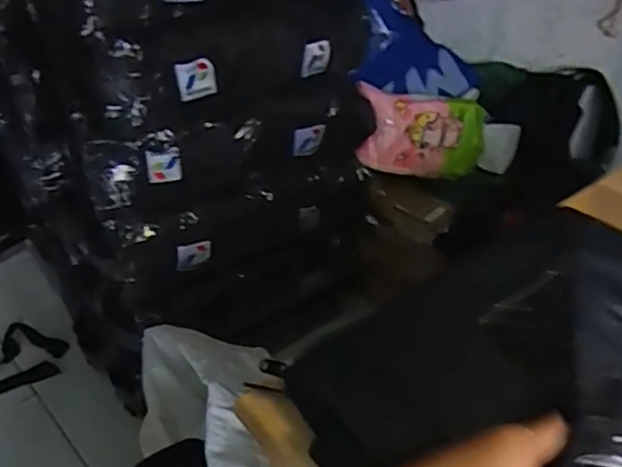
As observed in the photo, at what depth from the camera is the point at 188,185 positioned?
1.09 metres

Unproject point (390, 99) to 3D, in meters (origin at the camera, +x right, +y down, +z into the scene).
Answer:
(0.156, -0.263, 1.246)

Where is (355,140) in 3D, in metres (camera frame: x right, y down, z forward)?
(0.086, -0.179, 1.220)

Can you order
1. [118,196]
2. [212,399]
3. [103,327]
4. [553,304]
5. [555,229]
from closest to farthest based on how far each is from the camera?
[553,304]
[555,229]
[212,399]
[118,196]
[103,327]

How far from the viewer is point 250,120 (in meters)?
1.07

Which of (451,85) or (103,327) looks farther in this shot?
(451,85)

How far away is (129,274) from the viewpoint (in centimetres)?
106.3

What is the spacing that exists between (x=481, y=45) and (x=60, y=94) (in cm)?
89.4

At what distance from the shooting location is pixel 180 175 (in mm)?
1061

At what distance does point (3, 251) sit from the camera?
1543 millimetres

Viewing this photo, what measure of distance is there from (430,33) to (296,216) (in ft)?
1.86

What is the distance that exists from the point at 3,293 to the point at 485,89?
4.005 ft

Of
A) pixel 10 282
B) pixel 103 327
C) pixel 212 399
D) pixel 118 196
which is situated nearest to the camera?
pixel 212 399

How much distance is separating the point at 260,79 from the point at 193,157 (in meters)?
0.17

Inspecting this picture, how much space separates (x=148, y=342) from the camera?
1011 millimetres

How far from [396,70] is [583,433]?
1054 millimetres

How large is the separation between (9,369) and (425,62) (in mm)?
1142

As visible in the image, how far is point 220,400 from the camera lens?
726 mm

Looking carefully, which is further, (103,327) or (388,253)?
(388,253)

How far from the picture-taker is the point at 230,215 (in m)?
1.17

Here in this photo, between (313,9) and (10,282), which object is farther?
(10,282)

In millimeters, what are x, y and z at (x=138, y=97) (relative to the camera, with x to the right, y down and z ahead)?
(-250, -197, 909)

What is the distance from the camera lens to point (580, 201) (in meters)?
0.65
